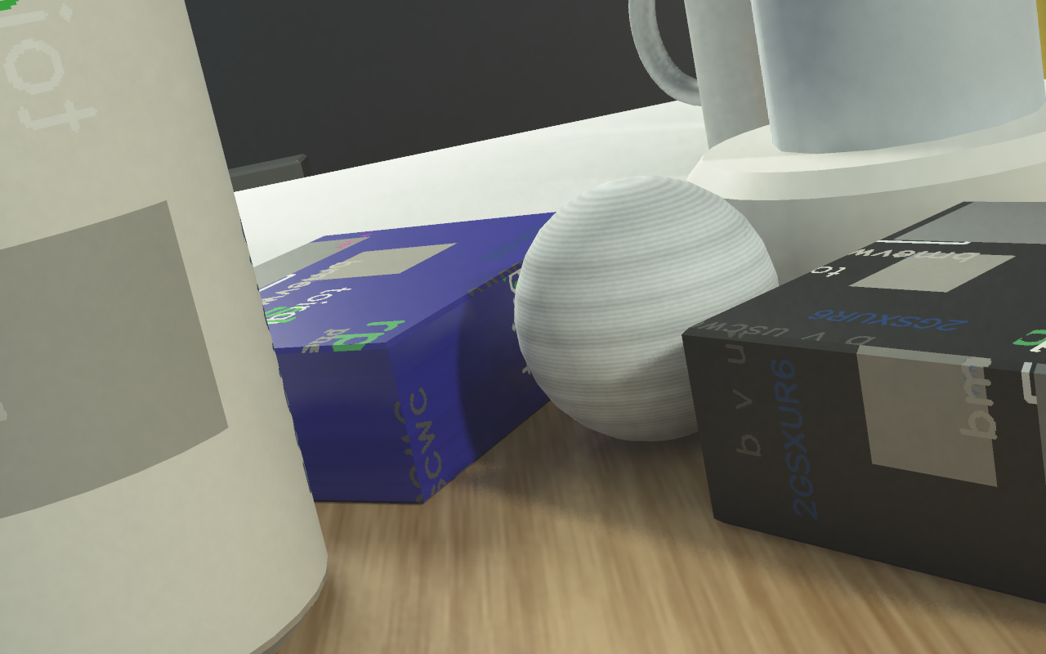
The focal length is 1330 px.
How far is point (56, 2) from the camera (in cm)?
14.2
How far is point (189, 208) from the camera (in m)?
0.157
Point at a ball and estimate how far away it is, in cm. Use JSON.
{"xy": [632, 300], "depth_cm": 19.5}
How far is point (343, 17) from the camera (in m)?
4.268
